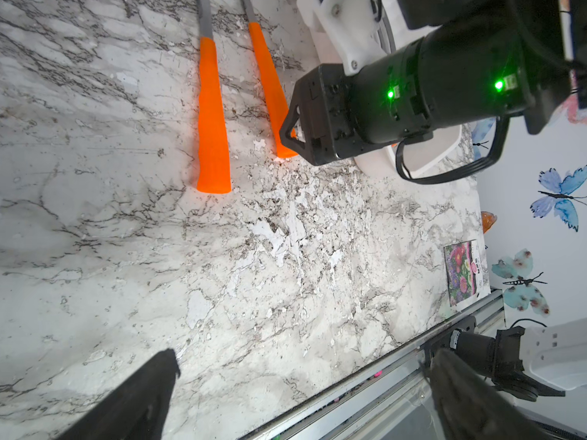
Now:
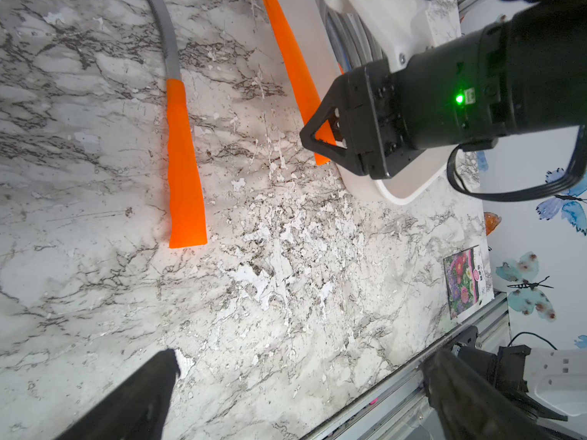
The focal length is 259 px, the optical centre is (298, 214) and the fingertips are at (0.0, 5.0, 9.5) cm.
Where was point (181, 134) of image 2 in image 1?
[212, 88]
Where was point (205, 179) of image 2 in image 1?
[230, 135]
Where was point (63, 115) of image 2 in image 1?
[108, 55]
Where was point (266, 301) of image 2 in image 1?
[281, 258]
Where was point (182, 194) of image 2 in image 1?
[210, 143]
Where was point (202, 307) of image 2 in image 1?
[222, 253]
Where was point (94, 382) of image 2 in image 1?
[121, 307]
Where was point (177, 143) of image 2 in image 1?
[207, 96]
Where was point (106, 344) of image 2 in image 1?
[134, 273]
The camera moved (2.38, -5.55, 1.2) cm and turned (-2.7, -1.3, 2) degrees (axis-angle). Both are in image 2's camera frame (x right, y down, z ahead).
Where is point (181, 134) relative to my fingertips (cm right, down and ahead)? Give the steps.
Match in image 1: (212, 88)
Lens distortion: small
Corrected for the turn = (212, 88) rotated by (2.7, 1.3, -2) degrees = (212, 77)
Parallax in y = 77 - 134 = -57 px
Pixels from centre = 77 - 214 = -137 px
Depth = (focal length × move down - pixels from centre × move ahead) / parallax = (259 × (-5.55) - (-137) × 1.2) / (-57) = (-1437.45 - (-164.4)) / (-57) = -1273.05 / (-57) = 22.3 cm
Right of the camera ≈ -10.0 cm
Down from the camera ≈ -6.5 cm
From the fingertips = (right, down, depth) - fingertips = (-10.0, -6.5, 22.3) - (0.0, 5.0, 9.5) = (-10.0, -11.5, 12.8) cm
Would closing now pinch that exact spot? no
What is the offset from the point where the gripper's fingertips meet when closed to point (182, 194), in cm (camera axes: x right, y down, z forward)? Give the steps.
Match in image 1: (210, 143)
Lens distortion: small
Corrected for the turn = (210, 143) rotated by (2.7, 1.3, -2) degrees = (213, 133)
Parallax in y = 133 - 194 = -61 px
Pixels from centre = 133 - 214 = -81 px
Depth = (focal length × move down - pixels from centre × move ahead) / parallax = (259 × (-5.55) - (-81) × 1.2) / (-61) = (-1437.45 - (-97.2)) / (-61) = -1340.25 / (-61) = 22.0 cm
Right of the camera = (x - centre x) × depth / focal length = (182 - 298) × 22.0 / 259 = -9.9 cm
Down from the camera = (y - centre y) × depth / focal length = (194 - 214) × 22.0 / 259 = -1.7 cm
From the fingertips = (right, down, depth) - fingertips = (-9.9, -1.7, 22.0) - (0.0, 5.0, 9.5) = (-9.9, -6.7, 12.5) cm
Would closing now pinch that exact spot? no
